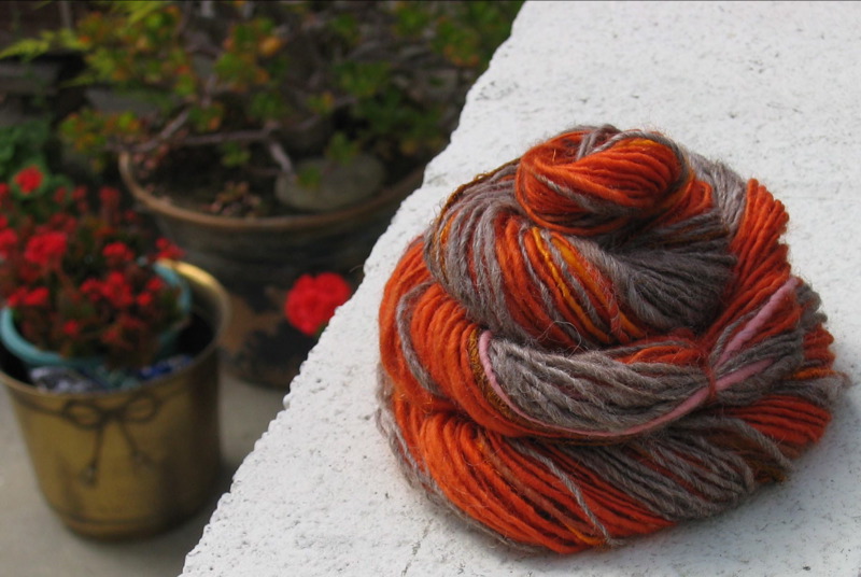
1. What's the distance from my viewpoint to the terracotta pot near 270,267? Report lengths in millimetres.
~1753mm
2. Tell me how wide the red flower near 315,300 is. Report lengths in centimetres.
~6.6cm
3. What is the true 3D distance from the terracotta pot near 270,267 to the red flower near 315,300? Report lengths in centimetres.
~26.3cm
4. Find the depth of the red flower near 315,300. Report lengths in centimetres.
~150.2cm
